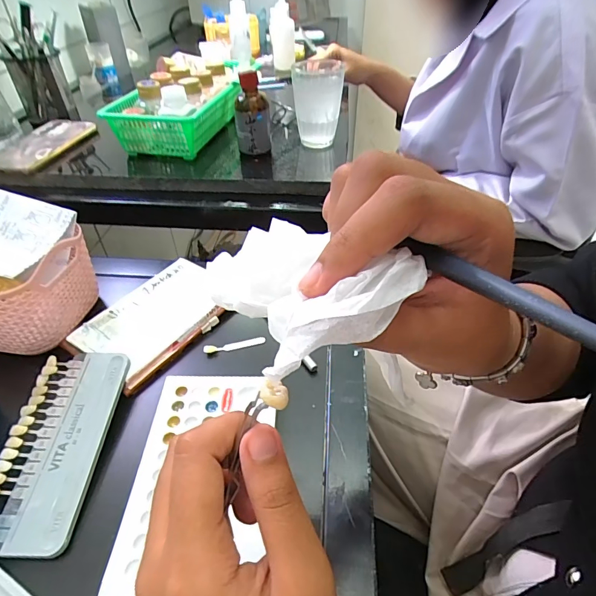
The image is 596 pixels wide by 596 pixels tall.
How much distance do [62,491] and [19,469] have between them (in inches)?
1.60

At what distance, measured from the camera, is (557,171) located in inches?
19.07

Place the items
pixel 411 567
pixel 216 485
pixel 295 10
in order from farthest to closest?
pixel 295 10, pixel 411 567, pixel 216 485

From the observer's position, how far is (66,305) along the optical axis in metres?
0.36

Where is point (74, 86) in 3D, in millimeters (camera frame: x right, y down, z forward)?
(-420, -397, 748)

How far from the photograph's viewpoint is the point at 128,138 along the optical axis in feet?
1.65

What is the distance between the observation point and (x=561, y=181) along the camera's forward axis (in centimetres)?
48.6

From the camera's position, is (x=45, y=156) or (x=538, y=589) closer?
(x=538, y=589)

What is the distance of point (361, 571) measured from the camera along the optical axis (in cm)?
24.0

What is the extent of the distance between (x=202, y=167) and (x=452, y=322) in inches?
18.22

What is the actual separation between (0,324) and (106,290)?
0.395 ft

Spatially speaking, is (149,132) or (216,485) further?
(149,132)

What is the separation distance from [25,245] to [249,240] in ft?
0.96

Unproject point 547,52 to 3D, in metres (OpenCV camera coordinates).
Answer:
(0.281, -0.276, 0.449)

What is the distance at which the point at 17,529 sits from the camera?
251 mm

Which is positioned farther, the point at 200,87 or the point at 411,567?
the point at 200,87

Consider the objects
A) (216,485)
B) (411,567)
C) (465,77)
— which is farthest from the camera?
(465,77)

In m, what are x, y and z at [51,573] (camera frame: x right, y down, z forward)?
(-0.150, 0.168, 0.243)

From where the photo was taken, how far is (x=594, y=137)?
47.2cm

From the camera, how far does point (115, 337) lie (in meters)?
0.36

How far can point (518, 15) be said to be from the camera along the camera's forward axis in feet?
1.52

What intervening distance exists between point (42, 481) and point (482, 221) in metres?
0.31

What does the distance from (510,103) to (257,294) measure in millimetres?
479
